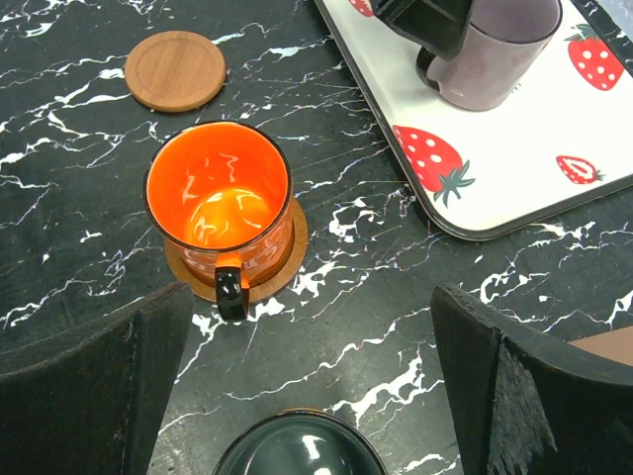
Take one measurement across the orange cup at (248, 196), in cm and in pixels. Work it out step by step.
Physical size ~ 8.1 cm
Edge pixels: (178, 250), (288, 166)
Size in the image = sqrt((288 - 178)**2 + (250 - 166)**2) = 138 px
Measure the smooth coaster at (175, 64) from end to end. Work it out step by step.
Physical size ~ 9.0 cm
Edge pixels: (125, 71), (226, 71)
Size in the image = 226 - 125 = 101 px
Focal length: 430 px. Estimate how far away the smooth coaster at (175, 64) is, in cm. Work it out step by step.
Distance = focal length * physical size / size in the image = 430 * 9.0 / 101 = 38.3 cm
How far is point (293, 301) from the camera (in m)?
0.327
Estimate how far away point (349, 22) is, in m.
0.429
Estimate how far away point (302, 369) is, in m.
0.310
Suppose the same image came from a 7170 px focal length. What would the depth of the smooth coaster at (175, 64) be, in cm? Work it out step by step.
Distance = focal length * physical size / size in the image = 7170 * 9.0 / 101 = 638.9 cm
